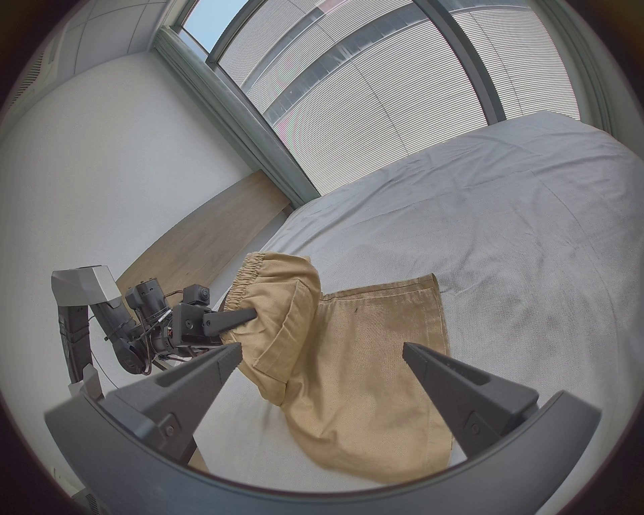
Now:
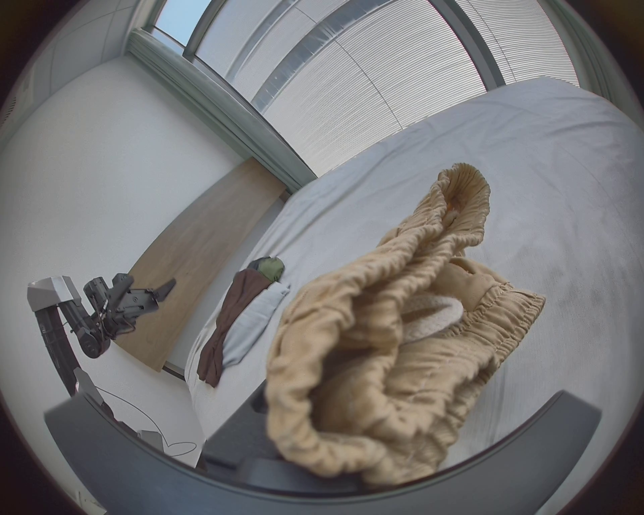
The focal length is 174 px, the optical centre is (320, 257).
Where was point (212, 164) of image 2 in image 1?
[222, 172]
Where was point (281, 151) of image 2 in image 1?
[288, 167]
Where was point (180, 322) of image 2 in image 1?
hidden
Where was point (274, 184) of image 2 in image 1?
[279, 198]
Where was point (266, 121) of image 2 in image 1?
[277, 137]
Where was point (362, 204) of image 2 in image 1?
[358, 228]
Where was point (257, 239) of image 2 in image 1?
[258, 249]
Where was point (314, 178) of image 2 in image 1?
[317, 196]
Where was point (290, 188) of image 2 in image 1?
[294, 203]
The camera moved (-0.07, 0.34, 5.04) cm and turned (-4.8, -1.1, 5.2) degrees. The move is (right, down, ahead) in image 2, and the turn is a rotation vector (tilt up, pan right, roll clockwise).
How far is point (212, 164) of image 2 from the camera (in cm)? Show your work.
Same point in image 1: (222, 172)
Lens distortion: too large to triangulate
Depth by eye: about 105.5 cm
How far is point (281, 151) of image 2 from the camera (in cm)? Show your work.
Same point in image 1: (288, 167)
Lens distortion: too large to triangulate
Depth by eye: about 113.3 cm
